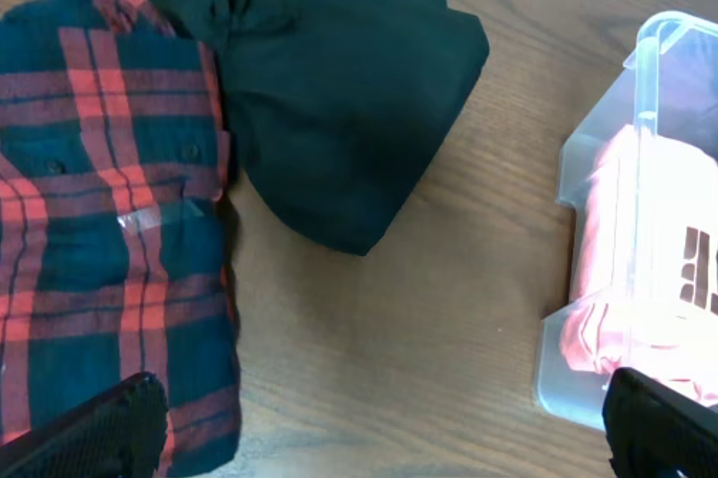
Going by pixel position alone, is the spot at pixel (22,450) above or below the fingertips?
In the photo, the spot at pixel (22,450) is below the fingertips.
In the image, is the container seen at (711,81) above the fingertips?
Yes.
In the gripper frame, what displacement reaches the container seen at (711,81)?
You'd move 23.4 cm to the right, 2.6 cm up and 26.1 cm forward.
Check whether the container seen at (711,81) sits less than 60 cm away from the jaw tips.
Yes.
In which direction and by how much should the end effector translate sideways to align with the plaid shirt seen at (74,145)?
17.7 cm to the left, roughly.
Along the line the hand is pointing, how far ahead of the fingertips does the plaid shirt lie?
19.3 cm or so.
